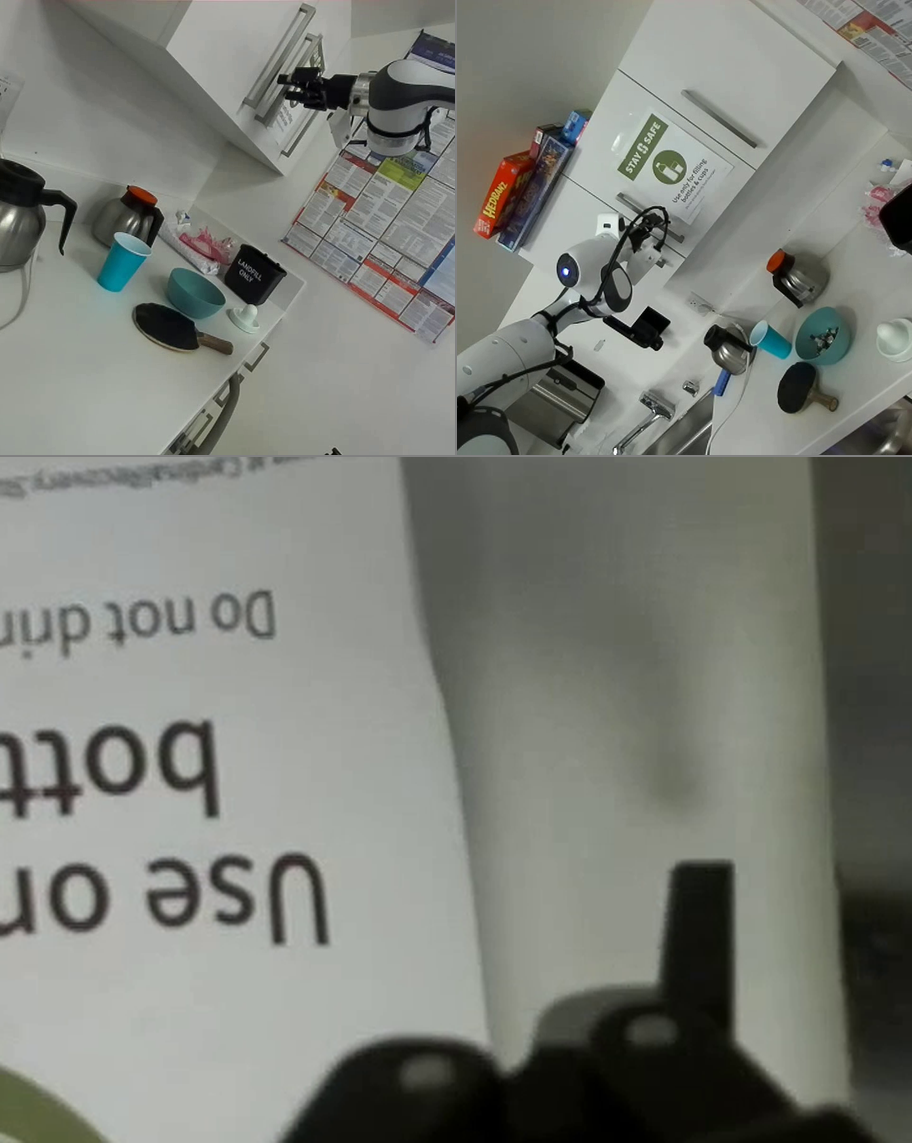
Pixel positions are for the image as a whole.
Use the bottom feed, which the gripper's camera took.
Please report the distance between the lens and pixel [660, 612]. Report lengths in cm.
Answer:
The camera is separated from pixel [660, 612] by 19.2 cm.
What depth does the camera see the handle near [873, 573] at? Report lengths in cm.
Answer:
Relative to the camera, the handle near [873, 573] sits at a depth of 16.2 cm.
Is pixel [537, 505] out past 10 cm from the camera? (Y/N)
Answer:
Y
what depth is pixel [546, 969] at
Report lengths in cm.
Answer:
Measured from the camera, pixel [546, 969] is 20.0 cm away.
